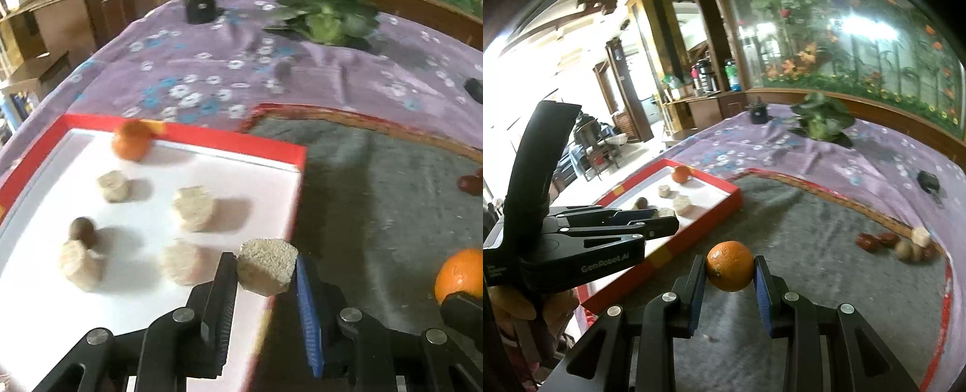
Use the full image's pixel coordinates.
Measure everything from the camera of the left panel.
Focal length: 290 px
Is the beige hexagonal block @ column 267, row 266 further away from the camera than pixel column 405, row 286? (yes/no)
No.

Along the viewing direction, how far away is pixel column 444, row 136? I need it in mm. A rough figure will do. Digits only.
257

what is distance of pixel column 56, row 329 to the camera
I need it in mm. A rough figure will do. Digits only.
154

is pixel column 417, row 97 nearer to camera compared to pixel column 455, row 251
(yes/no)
No.

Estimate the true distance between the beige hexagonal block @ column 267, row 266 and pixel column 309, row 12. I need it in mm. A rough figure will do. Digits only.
377

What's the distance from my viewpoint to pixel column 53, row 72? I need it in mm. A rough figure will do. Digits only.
1029

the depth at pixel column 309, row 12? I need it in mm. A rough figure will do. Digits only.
339

